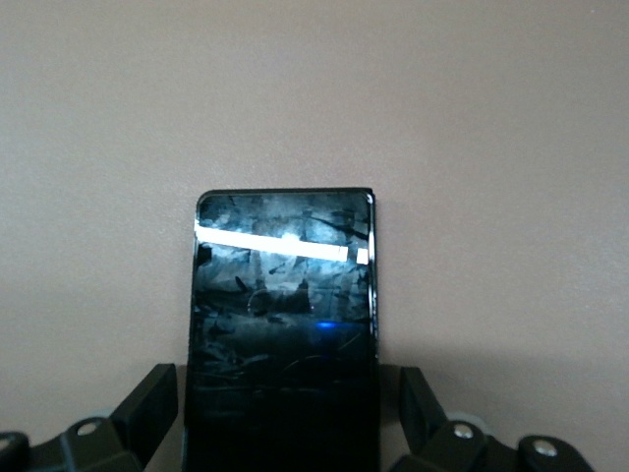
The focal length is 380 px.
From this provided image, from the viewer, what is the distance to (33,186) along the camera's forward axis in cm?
17.0

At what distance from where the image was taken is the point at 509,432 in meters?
0.145

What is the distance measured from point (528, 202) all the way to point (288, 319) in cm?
11.1

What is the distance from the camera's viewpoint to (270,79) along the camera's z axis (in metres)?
0.173

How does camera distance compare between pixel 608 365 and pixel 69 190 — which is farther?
pixel 69 190

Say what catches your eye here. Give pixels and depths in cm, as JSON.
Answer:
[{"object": "long black phone", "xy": [283, 295], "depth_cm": 14.9}]

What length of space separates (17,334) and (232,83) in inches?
5.63

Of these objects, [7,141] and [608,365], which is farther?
[7,141]

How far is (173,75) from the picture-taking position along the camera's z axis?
0.575 ft

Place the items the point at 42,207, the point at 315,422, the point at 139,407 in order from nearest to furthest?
the point at 139,407 → the point at 315,422 → the point at 42,207

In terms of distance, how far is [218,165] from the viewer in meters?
0.167

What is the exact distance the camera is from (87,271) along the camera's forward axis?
162 mm

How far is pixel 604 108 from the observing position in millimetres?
164

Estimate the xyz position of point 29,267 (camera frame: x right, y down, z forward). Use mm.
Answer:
(-125, 13, 164)

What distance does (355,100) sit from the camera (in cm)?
17.0

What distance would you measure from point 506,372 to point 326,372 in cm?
7.1

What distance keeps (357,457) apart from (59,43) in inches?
8.90

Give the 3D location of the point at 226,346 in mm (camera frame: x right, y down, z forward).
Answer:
(-35, 42, 147)
